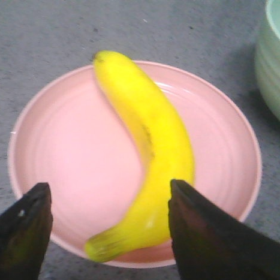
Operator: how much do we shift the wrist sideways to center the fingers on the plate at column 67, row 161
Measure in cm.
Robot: Left by 3.4 centimeters
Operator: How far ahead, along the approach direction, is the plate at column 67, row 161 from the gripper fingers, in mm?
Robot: 131 millimeters
